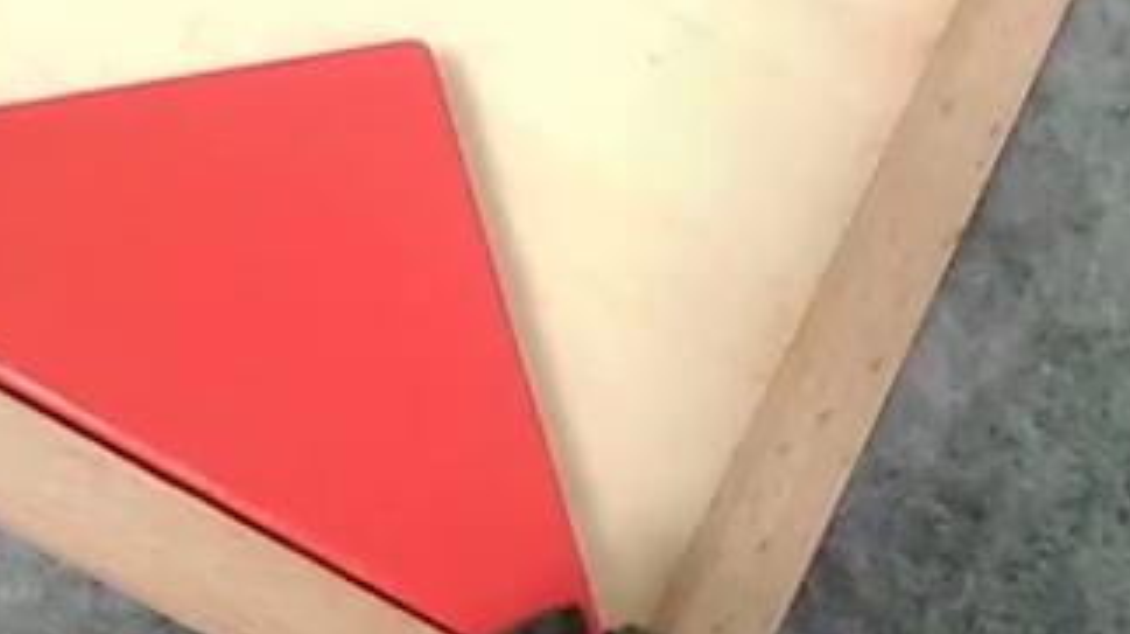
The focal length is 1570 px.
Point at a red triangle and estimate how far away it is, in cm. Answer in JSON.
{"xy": [194, 309], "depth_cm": 14.0}
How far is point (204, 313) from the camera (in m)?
0.140
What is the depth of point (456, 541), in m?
0.152
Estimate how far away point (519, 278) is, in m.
0.164
